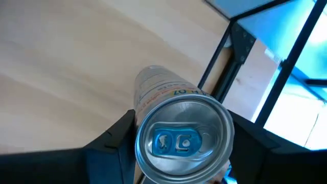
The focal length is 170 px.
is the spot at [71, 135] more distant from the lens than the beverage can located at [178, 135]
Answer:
yep
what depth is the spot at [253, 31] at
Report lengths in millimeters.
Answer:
329 mm or so.
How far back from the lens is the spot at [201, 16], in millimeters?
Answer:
259 mm, roughly.
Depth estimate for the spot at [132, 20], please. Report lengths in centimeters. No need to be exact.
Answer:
Estimated at 23 cm.
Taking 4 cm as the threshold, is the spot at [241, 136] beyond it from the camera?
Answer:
yep
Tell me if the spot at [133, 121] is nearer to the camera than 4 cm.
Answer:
nope
